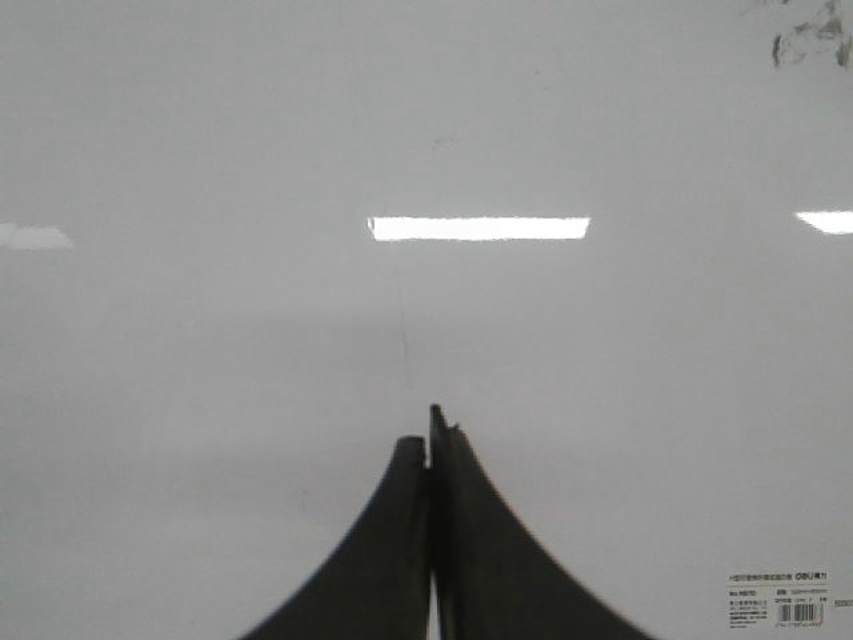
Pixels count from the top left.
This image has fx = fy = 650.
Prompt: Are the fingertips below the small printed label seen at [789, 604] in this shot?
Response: no

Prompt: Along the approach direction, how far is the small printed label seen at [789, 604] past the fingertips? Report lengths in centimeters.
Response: approximately 17.5 cm

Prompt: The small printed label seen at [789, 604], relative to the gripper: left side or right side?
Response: right

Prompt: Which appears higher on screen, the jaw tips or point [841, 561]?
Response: the jaw tips

